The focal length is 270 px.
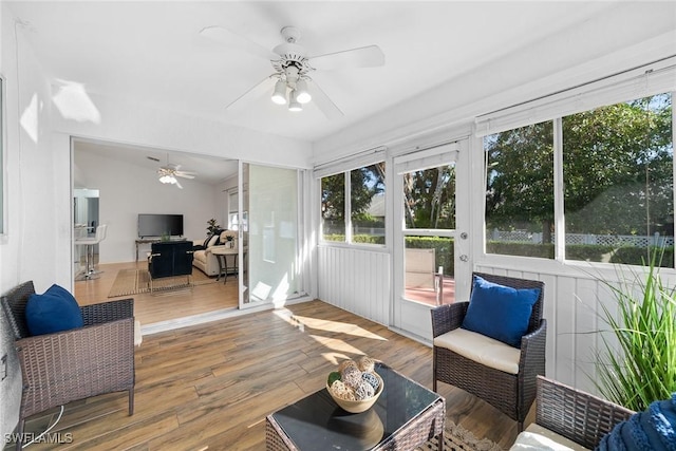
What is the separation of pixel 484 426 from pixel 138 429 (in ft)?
6.87

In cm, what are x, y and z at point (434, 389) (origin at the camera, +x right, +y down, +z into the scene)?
(67, 114, 190)

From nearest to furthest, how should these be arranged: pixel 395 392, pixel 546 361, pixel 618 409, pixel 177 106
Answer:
pixel 618 409 → pixel 395 392 → pixel 546 361 → pixel 177 106

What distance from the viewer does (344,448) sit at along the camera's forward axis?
103 cm

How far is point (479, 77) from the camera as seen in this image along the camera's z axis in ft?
7.63

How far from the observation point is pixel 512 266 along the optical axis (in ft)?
7.18

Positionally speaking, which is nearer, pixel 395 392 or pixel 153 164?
pixel 395 392

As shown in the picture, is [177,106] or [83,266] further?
[83,266]

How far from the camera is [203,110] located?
126 inches

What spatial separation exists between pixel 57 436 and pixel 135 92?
286cm

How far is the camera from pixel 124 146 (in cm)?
312

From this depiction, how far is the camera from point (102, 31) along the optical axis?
1889 mm

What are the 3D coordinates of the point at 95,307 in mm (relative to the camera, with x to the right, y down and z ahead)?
(-1885, 641, 2129)

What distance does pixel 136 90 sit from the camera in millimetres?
2721

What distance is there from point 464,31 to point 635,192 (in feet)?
4.94

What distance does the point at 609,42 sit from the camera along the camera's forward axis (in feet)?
5.56

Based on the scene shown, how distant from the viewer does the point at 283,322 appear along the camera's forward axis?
11.2 ft

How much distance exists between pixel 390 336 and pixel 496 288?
144 cm

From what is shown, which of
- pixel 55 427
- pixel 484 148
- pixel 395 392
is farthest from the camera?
pixel 484 148

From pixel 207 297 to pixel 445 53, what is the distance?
4513mm

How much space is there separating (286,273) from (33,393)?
9.54ft

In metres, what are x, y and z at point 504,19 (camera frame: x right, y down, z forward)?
(1.09, -1.35, 1.79)

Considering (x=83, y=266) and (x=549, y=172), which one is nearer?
(x=549, y=172)
